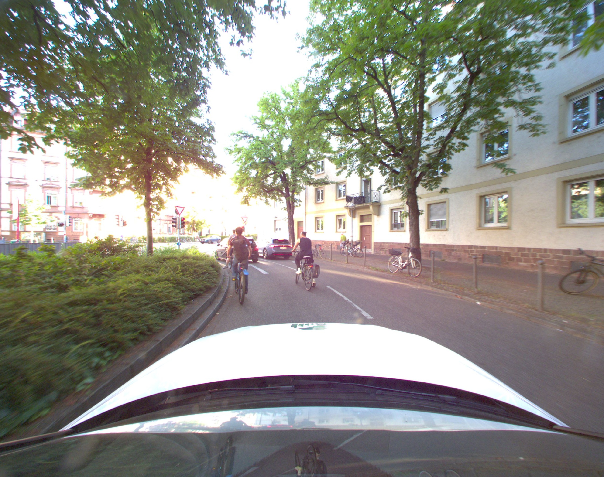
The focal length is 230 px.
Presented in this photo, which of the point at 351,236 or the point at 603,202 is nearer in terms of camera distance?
the point at 603,202

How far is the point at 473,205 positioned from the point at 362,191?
29.9ft

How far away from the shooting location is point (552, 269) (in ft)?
27.5

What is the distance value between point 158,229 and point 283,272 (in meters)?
45.3

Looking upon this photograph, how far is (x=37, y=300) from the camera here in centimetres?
275

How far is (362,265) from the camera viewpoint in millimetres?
11772

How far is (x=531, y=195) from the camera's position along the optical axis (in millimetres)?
9059

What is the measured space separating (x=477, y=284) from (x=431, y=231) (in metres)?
7.34

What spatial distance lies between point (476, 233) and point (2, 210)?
5419 centimetres

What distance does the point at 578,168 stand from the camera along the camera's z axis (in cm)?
772

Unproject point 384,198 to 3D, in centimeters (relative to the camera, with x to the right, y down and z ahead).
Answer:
(595, -288, 1707)

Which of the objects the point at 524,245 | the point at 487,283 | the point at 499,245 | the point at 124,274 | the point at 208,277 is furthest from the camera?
the point at 499,245

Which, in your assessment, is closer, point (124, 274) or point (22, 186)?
point (124, 274)

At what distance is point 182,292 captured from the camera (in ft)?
13.8

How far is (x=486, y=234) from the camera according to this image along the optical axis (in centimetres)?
1074

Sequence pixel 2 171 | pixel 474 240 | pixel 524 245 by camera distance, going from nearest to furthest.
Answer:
pixel 524 245
pixel 474 240
pixel 2 171

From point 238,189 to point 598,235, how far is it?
20.6 metres

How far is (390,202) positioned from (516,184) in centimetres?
757

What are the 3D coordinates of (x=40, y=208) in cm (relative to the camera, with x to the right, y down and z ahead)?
(-3521, -374, 2998)

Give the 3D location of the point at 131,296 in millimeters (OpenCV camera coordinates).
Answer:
(-2527, 845, 3268)

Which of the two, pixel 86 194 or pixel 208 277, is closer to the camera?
pixel 208 277

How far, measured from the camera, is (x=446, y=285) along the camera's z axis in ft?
23.0

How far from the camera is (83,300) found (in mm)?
2780
